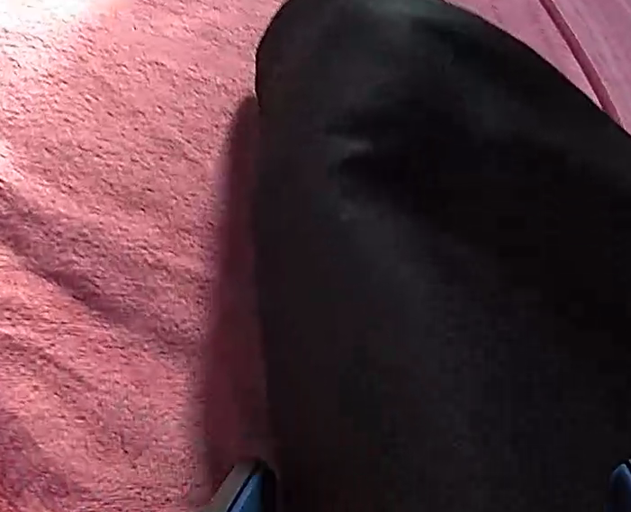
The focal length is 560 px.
- Depth to point [8, 330], please.
- 11.8 cm
- If I'm looking through this camera, how far away is point [79, 274]?
- 13.3 cm
- Tell me: point [146, 232] or point [31, 466], which is nearer the camera?
- point [31, 466]
- Along the viewing direction, how far away is point [67, 258]?
- 13.3 cm
